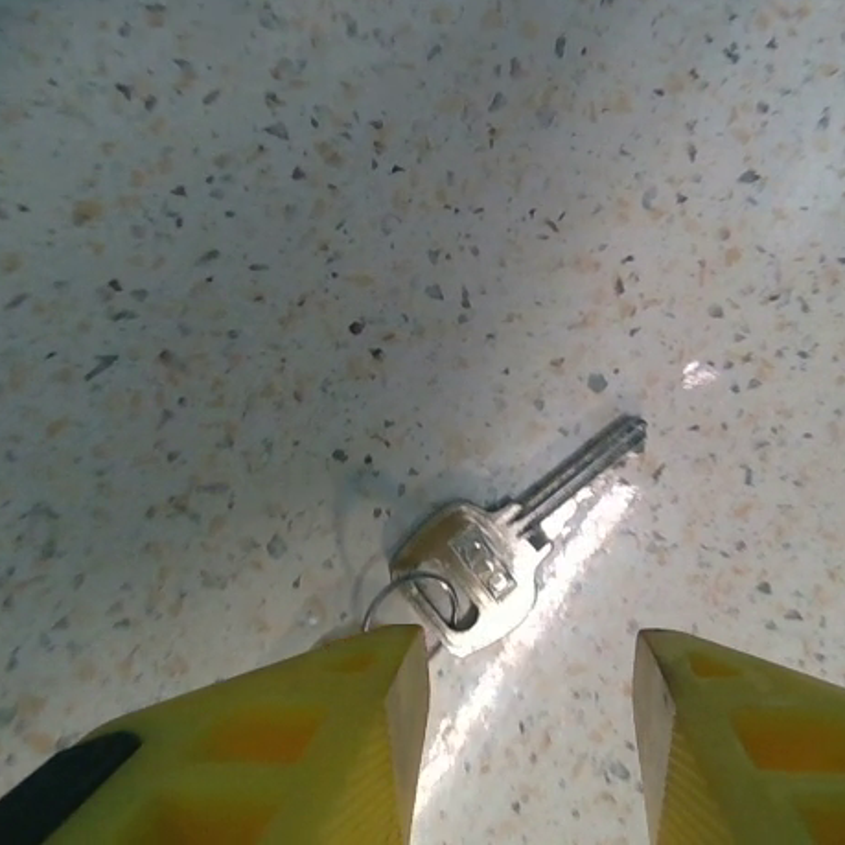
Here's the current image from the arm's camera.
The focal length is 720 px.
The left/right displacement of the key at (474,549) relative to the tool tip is 1.0 cm left.
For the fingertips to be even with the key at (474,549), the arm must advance 3.3 cm.
